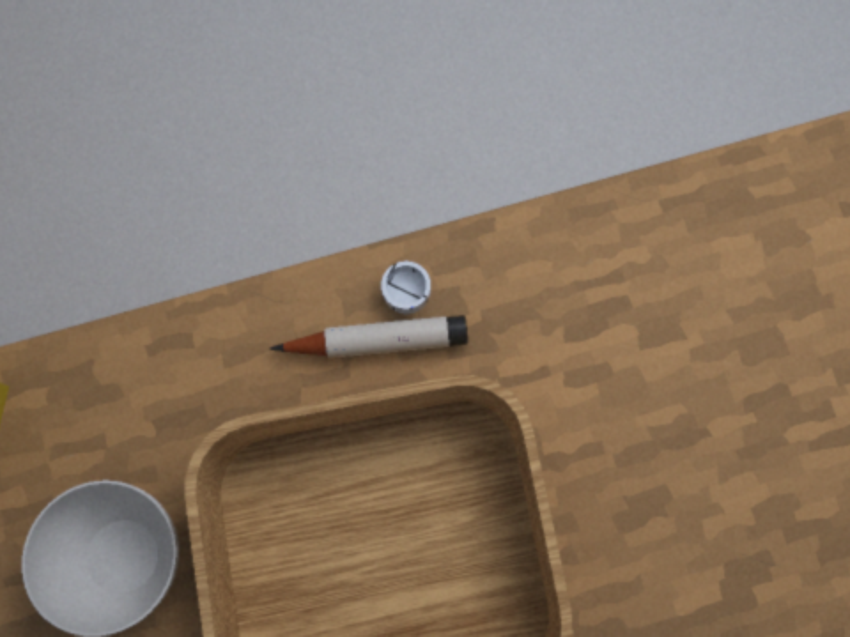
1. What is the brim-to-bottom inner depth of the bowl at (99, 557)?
0.040 meters
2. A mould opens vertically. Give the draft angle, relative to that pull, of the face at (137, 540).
90 degrees
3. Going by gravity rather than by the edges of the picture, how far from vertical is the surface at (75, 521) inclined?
34 degrees
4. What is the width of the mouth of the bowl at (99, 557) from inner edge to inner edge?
0.081 meters
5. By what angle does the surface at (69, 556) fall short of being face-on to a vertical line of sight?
50 degrees
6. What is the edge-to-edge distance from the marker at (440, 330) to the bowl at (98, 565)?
0.110 meters
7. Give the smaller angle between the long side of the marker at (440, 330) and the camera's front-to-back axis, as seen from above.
88 degrees
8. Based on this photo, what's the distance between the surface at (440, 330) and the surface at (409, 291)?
0.038 meters
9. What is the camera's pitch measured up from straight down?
13 degrees
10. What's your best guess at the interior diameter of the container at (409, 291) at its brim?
0.025 meters
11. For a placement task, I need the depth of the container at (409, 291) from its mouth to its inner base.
0.012 meters
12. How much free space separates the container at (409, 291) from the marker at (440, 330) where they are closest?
0.006 meters
